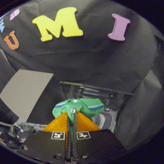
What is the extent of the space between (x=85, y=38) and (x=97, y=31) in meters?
0.117

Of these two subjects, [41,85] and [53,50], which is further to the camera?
[53,50]

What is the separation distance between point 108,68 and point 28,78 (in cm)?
71.3

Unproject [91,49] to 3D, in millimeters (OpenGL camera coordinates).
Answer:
(87, 307, -541)

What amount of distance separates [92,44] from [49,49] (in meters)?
0.387

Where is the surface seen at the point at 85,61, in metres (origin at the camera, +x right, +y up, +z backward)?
(0.036, 0.232, -0.681)

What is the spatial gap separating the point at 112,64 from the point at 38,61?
82.1 centimetres

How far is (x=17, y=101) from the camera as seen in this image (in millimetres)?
259

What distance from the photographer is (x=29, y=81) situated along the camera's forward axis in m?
0.351

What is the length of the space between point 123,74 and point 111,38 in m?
0.442

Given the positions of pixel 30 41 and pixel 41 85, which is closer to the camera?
pixel 41 85

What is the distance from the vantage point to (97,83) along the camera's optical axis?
3.356 feet

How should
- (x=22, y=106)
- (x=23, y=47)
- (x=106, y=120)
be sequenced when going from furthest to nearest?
1. (x=23, y=47)
2. (x=106, y=120)
3. (x=22, y=106)

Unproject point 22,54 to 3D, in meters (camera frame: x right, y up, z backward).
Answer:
(-0.712, 0.405, -0.607)

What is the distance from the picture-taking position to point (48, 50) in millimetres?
580

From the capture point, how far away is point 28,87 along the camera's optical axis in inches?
12.70

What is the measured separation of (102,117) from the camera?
0.452m

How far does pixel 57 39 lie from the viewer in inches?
18.20

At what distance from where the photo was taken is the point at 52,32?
389 mm

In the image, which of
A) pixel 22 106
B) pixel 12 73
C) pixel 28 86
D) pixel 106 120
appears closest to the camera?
pixel 22 106

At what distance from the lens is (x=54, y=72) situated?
3.050 ft

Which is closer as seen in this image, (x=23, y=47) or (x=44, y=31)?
(x=44, y=31)

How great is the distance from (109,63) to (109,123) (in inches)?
22.97
